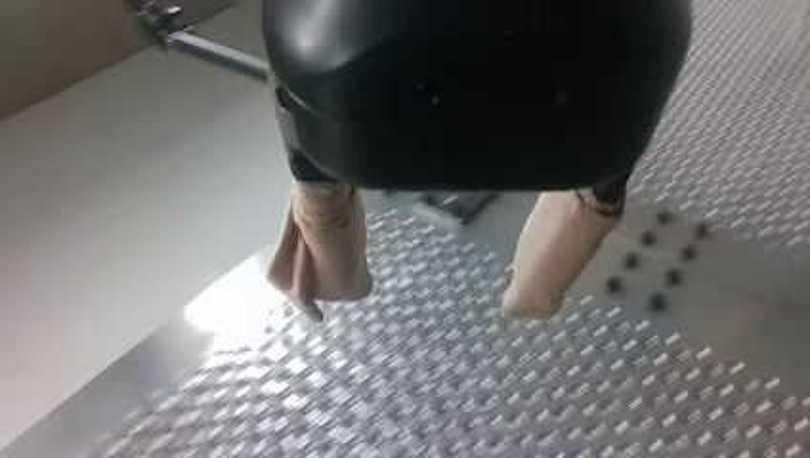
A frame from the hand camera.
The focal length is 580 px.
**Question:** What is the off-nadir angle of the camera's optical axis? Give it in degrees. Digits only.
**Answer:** 49

